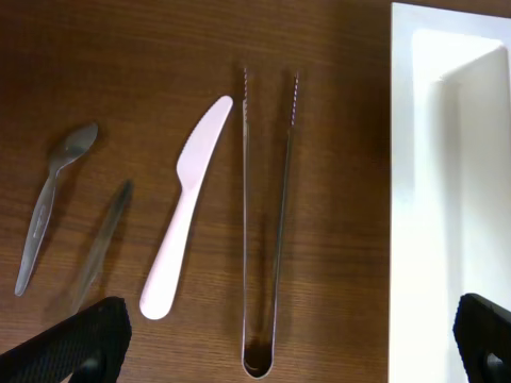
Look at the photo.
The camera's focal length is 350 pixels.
In this image, the depth of the long metal knife at pixel [92, 269] is roughly 24.2 cm.
The white plastic knife at pixel [158, 297] sits 17.7 cm from the gripper's fingertips.
The lateral offset of the long metal knife at pixel [92, 269] from the gripper fingertips is 14.2 cm to the left.
The forward offset of the metal spoon at pixel [77, 143] from the gripper's fingertips along the gripper's pointing direction is 17.5 cm.
